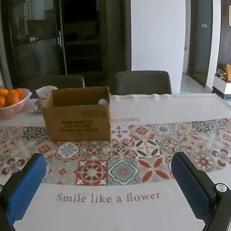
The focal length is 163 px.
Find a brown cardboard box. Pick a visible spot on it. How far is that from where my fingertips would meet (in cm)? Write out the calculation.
Where the fingertips would meet: pixel (109, 152), depth ≈ 12.9 cm
Brown cardboard box: pixel (79, 121), depth ≈ 54.4 cm
Forward = object depth - fingertip depth = 54.4 - 12.9 = 41.5 cm
Right of the fingertips ≈ -9.9 cm
Down from the fingertips ≈ 1.0 cm
Total distance = √(forward² + right² + down²) = √(41.5² + (-9.9)² + 1.0²) = 42.7 cm
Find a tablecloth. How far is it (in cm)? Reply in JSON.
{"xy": [105, 229], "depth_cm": 30.0}
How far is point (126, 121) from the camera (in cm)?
69.6
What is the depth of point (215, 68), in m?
2.434
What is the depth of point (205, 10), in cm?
241.2
